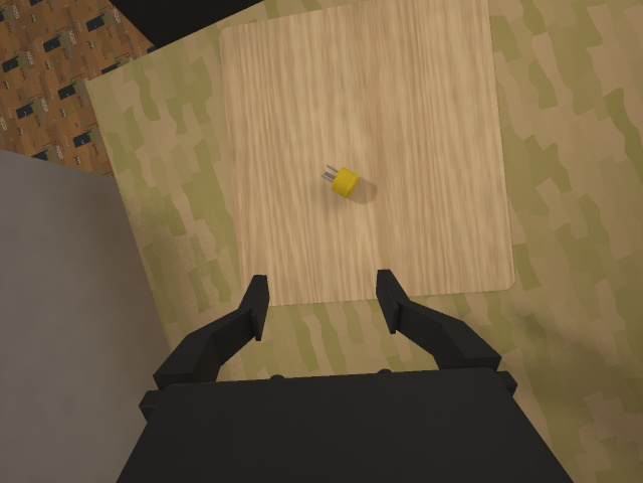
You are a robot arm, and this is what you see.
how to center the jaws on the plug at (342,181)? left or right, up or down, how much
Answer in centimeters. Answer in JSON. Positive means right and down.

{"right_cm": 2.9, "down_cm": -1.9}

how to center the jaws on pixel (450,36)? left or right, up or down, how much
Answer in centimeters. Answer in JSON. Count right and down as positive.

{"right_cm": 16.0, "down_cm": -16.7}

how to center the jaws on pixel (574,43)? left or right, up or down, how much
Answer in centimeters. Answer in JSON. Positive means right and down.

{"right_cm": 29.2, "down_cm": -15.7}

how to center the jaws on pixel (545,364)? left or right, up or down, how much
Answer in centimeters. Answer in JSON. Use signs: + is right and down.

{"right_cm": 25.7, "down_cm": 17.0}

What is the forward (approach-axis) distance from the jaw tips to pixel (450,36)? Answer in centimeters. Answer in JSON.

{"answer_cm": 25.1}

How deep is the plug at (342,181) relative to the fingertips, in the gripper's pointing direction? Answer in centimeters. Answer in JSON.

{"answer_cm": 16.5}

How far in front of the tool tip does pixel (545,364) sit along the tool axis, ignoring sideways offset? Answer in centimeters. Answer in JSON.

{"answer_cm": 7.4}

